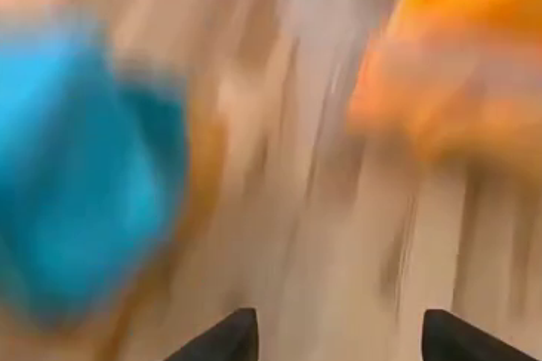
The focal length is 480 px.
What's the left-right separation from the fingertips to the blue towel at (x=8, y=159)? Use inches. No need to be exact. My estimate is 6 in left.
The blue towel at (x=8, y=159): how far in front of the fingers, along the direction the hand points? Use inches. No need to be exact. 6 in along the approach axis.
